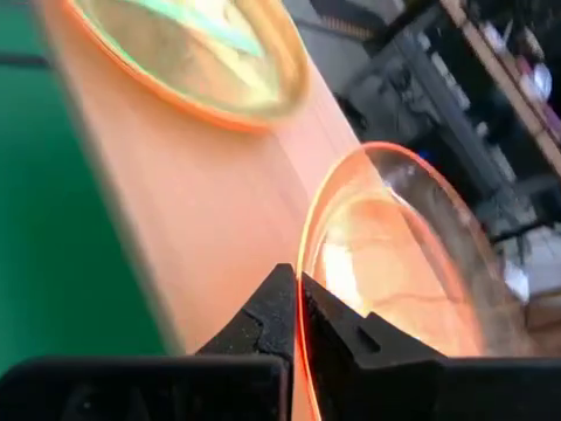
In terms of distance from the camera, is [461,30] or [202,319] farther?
[461,30]

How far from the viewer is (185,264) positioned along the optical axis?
138 millimetres

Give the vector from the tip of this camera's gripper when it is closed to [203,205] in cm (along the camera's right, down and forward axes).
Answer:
(-3.5, -2.1, 4.7)

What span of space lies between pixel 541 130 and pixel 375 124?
2.899ft

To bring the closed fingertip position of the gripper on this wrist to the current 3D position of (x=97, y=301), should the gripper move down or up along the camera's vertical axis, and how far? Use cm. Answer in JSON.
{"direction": "down", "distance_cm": 4.3}

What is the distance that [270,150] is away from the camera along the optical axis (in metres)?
0.204

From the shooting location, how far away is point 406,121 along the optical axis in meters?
2.595

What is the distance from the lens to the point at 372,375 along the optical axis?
52mm

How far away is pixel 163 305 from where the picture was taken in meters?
0.127

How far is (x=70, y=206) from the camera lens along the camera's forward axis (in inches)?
10.46

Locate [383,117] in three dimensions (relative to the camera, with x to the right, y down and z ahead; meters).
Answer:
(0.694, -0.629, 2.615)

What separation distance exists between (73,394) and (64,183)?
0.908 ft

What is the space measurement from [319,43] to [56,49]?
2.648 m

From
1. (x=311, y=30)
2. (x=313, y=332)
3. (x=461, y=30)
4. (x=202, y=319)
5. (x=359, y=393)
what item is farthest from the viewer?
(x=311, y=30)

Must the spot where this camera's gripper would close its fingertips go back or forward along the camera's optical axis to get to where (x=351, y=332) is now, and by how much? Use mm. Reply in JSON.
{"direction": "back", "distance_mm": 42}

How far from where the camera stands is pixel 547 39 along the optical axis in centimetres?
240.6

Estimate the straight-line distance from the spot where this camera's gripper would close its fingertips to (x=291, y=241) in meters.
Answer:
0.074

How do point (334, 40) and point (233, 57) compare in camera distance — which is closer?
point (233, 57)

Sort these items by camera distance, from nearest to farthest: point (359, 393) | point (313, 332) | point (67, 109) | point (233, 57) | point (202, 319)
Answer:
1. point (359, 393)
2. point (313, 332)
3. point (202, 319)
4. point (233, 57)
5. point (67, 109)

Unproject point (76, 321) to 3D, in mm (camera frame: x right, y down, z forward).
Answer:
(-133, 72, 236)

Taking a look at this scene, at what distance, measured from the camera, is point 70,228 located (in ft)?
0.849

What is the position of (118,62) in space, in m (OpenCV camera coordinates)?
(-0.068, -0.062, 0.154)

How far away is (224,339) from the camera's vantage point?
2.50 inches

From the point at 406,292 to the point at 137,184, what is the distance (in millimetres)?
117

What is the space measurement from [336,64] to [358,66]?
310mm

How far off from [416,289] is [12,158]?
27.2cm

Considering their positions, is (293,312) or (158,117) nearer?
(293,312)
